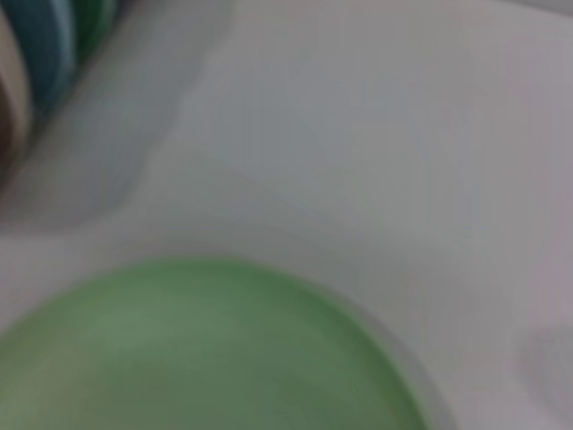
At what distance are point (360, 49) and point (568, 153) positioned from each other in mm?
141

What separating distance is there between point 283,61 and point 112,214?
0.475 ft

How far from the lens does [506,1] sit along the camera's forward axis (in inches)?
14.86

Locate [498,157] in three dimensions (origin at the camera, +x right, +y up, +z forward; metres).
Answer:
(0.122, 0.033, 0.326)

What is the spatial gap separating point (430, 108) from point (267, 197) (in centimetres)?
11.4

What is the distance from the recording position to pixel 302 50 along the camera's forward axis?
369mm

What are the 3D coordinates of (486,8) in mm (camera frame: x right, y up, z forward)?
(132, 137, 376)

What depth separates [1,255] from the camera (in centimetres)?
31.6

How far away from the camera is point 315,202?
319 mm

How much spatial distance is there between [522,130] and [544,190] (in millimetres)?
41

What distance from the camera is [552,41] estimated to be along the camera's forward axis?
36.2 cm

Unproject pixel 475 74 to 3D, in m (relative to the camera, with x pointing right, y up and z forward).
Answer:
(0.118, 0.088, 0.354)

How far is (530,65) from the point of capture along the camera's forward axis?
0.355 metres

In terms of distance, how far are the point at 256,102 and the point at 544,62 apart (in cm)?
18.2

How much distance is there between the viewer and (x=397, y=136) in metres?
0.336

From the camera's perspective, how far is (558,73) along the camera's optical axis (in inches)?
13.83

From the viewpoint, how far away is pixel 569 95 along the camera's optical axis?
34.4 centimetres

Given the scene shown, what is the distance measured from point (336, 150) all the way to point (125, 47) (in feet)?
0.528
